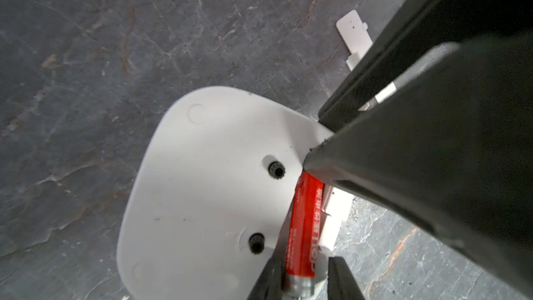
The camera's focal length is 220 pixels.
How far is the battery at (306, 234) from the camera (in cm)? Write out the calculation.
True size ≈ 1.3 cm
Edges: (289, 233), (319, 236)
Size in pixels = √((319 - 289)² + (236 - 233)²) = 30 px
Distance from the camera = focal length × true size / size in pixels = 220 × 1.3 / 30 = 9.5 cm
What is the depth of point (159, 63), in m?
0.109
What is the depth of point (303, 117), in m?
0.092
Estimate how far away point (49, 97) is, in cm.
9.7
